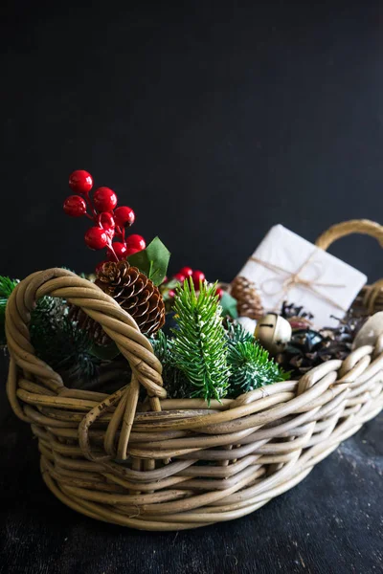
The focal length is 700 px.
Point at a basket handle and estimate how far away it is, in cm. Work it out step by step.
Position in the image: (111, 328)
Edge pixels: (23, 280), (132, 422)
Size in the image = sqrt((132 - 23)^2 + (422 - 280)^2) = 179 px
Actual size: about 12.7 cm
Distance = focal length * actual size / size in the image = 700 * 12.7 / 179 = 49.7 cm
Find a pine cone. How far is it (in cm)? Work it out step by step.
Position in the image: (133, 294)
Edge pixels: (104, 263), (162, 325)
Size in the image = sqrt((162 - 104)^2 + (325 - 263)^2) = 85 px
Actual size: about 6.4 cm
Distance = focal length * actual size / size in the image = 700 * 6.4 / 85 = 52.7 cm
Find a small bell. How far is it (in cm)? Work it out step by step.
Position in the image: (273, 332)
Edge pixels: (268, 313), (278, 352)
Size in the image = sqrt((278 - 268)^2 + (352 - 313)^2) = 40 px
Actual size: about 3.9 cm
Distance = focal length * actual size / size in the image = 700 * 3.9 / 40 = 68.2 cm
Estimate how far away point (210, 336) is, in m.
0.52
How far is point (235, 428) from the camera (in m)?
0.52
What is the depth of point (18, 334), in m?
0.53
